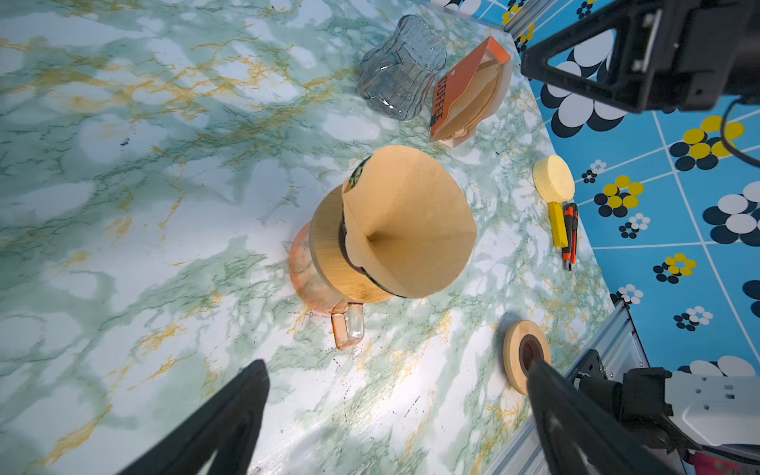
(1) If the arm jogs its gripper a bit to the left in the camera image, does that move it toward or away from the wood collar @ x=329, y=246?
A) away from B) toward
Solution: B)
(2) Which way should the gripper move sideways to back away from the wood collar @ x=329, y=246, right or left, from the camera's view?
A) left B) right
Solution: B)
